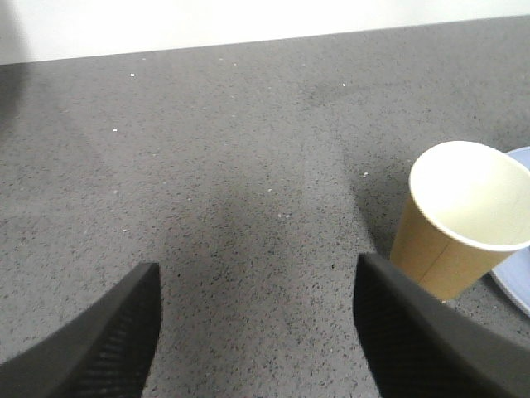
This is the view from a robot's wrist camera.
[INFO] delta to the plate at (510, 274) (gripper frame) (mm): right 225, down 138, forward 203
